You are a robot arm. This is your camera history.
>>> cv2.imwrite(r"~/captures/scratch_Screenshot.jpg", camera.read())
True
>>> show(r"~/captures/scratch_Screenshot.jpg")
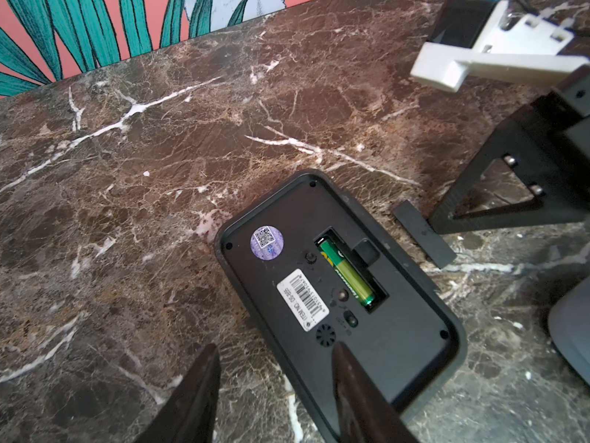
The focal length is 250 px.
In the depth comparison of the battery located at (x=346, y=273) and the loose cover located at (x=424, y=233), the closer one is the battery.
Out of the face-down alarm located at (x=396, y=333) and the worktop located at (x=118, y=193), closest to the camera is the face-down alarm.
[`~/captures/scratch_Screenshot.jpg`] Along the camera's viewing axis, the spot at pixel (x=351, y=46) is 30 centimetres out.
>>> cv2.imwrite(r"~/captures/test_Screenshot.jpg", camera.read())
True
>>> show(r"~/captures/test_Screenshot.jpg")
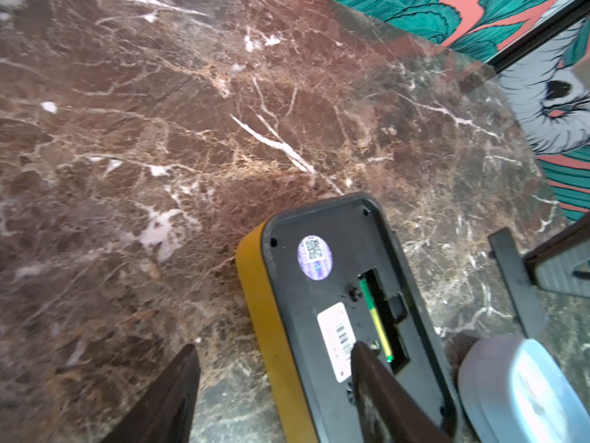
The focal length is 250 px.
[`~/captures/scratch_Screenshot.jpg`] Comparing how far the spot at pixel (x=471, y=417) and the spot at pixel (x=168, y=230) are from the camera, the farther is the spot at pixel (x=168, y=230).
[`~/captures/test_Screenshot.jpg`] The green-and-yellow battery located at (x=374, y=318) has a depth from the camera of 15 centimetres.
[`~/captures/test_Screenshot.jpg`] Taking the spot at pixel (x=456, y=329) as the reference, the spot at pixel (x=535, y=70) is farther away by 34 centimetres.
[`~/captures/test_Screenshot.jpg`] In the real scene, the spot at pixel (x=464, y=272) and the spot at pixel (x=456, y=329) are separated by 6 centimetres, point to point.
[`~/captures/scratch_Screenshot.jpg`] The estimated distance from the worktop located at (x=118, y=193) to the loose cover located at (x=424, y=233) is 28 centimetres.
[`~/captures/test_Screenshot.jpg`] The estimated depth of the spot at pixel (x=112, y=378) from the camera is 11 centimetres.
